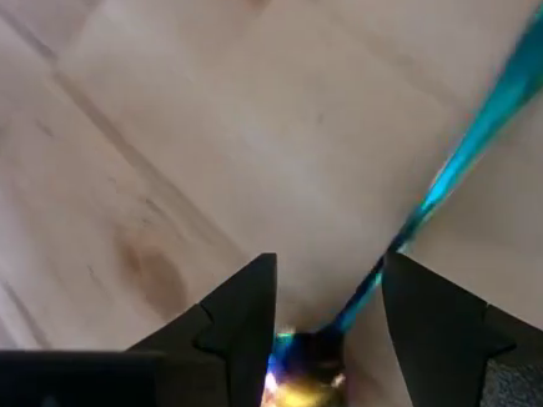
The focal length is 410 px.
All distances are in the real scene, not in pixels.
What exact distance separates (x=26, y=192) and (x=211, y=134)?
8.5cm

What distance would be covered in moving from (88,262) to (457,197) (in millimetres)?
132

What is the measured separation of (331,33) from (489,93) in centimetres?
5.3

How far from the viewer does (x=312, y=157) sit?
129 millimetres

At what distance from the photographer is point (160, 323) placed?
0.144 meters

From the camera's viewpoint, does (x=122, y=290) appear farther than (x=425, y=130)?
Yes

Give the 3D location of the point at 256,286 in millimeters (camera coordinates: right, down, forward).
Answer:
(-3, 17, 82)

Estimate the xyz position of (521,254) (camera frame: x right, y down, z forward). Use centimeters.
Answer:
(6.9, 1.4, 10.7)

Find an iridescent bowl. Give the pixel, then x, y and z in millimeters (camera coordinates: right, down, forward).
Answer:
(302, 386), at (9, 53, 117)

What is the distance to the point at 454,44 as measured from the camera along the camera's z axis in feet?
0.383

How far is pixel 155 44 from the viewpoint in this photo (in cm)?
15.3

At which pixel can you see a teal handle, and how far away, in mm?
(496, 99), 111 mm

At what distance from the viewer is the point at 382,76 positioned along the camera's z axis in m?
0.123

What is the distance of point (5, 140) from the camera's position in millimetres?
175

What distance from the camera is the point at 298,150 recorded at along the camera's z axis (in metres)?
0.131

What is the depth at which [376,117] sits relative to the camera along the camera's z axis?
12.3 cm

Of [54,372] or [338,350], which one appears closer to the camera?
[54,372]

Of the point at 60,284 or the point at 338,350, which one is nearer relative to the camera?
the point at 338,350

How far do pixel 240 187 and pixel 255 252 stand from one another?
0.022 m
